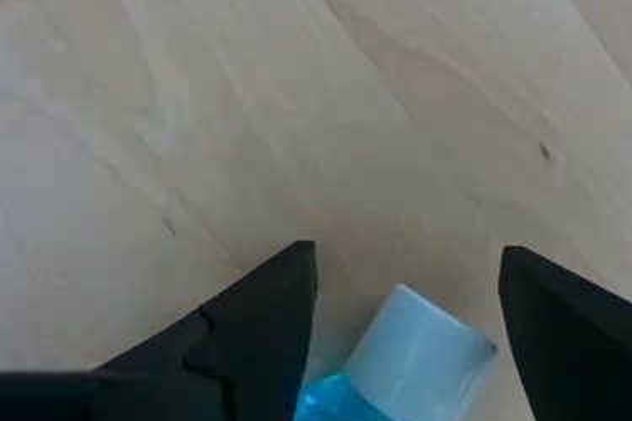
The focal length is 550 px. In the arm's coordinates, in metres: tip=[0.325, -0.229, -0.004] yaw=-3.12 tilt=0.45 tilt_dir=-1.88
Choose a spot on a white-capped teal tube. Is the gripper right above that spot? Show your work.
White-capped teal tube: at (391, 386)
Where the gripper would land: (404, 266)
Offset right in the image ≈ -0.005 m
Offset up in the image ≈ -0.021 m
Image right, in the arm's axes = (cos(yaw), sin(yaw)) = (cos(-3.12), sin(-3.12)) = (-1.000, -0.022)
Image up, in the arm's axes = (-sin(yaw), cos(yaw)) = (0.022, -1.000)
Move = offset right * image right + offset up * image up = -0.005 * (-1.000, -0.022) + (-0.021) * (0.022, -1.000) = (0.005, 0.021) m
Target = tip + move = (0.325, -0.229) + (0.005, 0.021) = (0.330, -0.208) m
Length of the move = sqrt(0.005^2 + 0.021^2) = 0.022 m
Lined up (within 0.02 m)? 0.022 >= 0.02, so no
